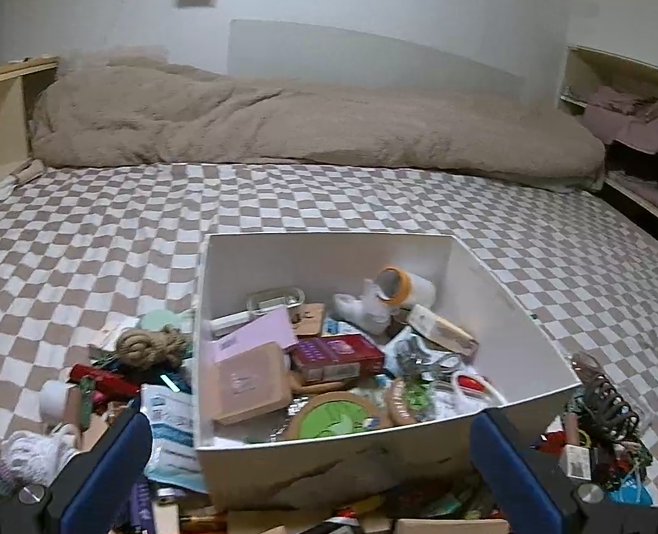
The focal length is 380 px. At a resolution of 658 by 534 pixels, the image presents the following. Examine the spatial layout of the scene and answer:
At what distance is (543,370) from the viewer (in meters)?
0.315

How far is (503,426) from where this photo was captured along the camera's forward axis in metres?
0.092

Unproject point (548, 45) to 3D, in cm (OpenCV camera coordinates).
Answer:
(97.6, -100.3, 127.4)

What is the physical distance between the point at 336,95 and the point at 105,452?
1157mm

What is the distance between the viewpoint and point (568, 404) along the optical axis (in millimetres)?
367

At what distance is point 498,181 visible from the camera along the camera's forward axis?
1.148 meters

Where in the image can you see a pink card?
[257,334]

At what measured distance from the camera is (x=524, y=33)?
1.233 meters

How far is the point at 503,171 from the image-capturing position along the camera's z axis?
1.116 meters

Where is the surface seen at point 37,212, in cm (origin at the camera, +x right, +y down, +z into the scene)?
(-57.7, -12.5, 59.7)

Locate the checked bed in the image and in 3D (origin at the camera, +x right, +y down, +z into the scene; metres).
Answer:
[19, 275], at (-0.466, 0.001, 0.439)

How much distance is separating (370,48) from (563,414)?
4.107ft

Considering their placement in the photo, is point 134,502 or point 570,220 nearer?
point 134,502

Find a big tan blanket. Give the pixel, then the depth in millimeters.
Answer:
[311,132], 1007 millimeters

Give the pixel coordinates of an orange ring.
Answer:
(402, 286)

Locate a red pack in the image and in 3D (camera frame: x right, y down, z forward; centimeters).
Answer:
(338, 357), at (0.9, 8.6, 35.4)

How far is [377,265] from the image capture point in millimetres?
466

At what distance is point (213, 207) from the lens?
0.717 metres

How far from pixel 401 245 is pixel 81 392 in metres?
0.386

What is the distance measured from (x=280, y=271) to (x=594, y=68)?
72.53 inches

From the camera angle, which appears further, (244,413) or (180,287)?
(180,287)

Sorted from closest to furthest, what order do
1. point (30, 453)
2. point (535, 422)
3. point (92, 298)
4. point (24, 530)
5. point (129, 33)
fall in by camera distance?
point (24, 530) < point (30, 453) < point (535, 422) < point (92, 298) < point (129, 33)
